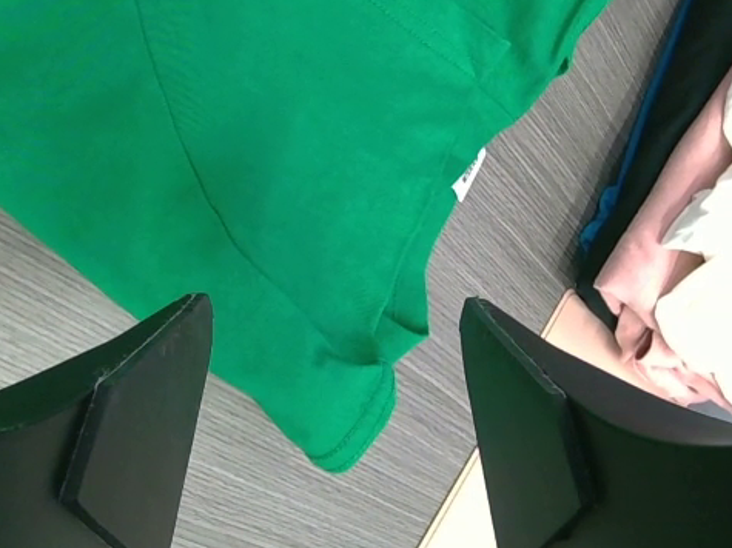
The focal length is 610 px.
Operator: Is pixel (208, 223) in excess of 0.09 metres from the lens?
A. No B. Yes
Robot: B.
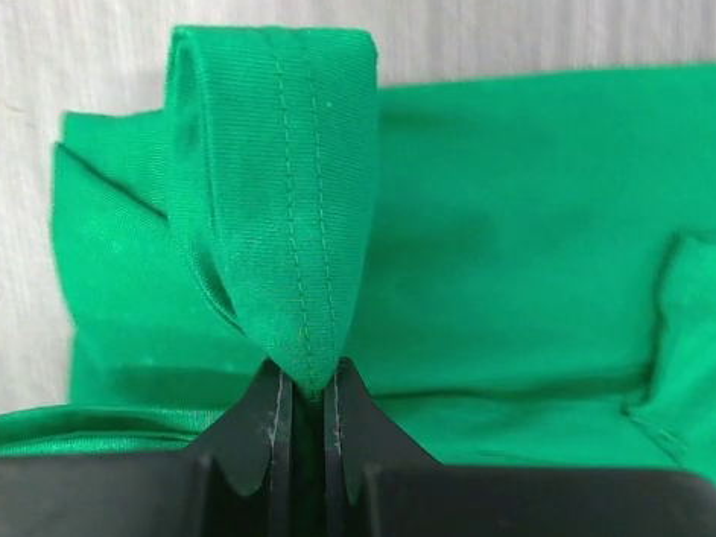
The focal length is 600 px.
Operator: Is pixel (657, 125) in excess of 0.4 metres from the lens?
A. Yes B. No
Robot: B.
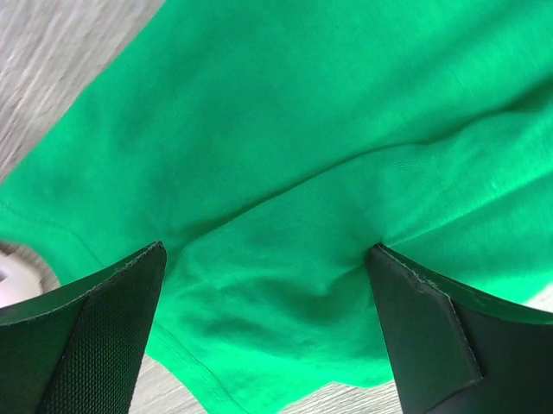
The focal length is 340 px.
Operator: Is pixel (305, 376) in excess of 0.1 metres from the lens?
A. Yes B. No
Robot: A.
